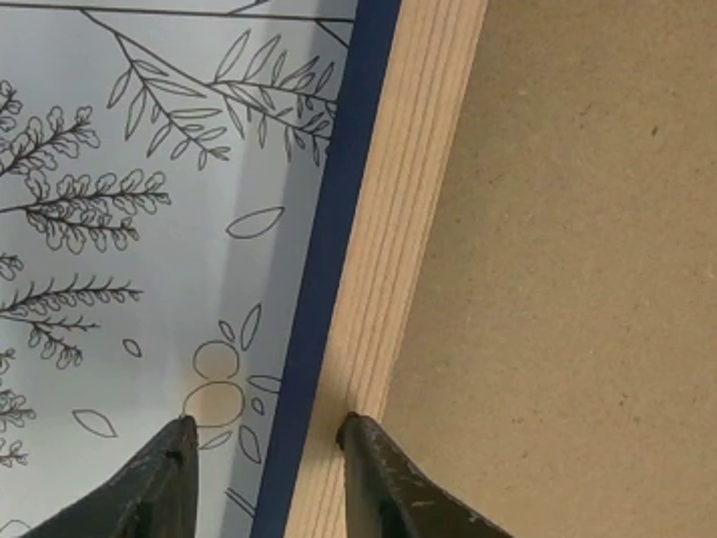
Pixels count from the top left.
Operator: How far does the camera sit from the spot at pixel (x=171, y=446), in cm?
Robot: approximately 12 cm
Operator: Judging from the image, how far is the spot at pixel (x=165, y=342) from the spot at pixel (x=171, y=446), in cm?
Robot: approximately 3 cm
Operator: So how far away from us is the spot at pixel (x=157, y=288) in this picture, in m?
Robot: approximately 0.15 m
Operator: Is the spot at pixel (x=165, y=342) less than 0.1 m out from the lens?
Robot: no
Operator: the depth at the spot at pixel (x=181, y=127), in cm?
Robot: approximately 14 cm
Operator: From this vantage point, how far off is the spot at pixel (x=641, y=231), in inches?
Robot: approximately 7 in
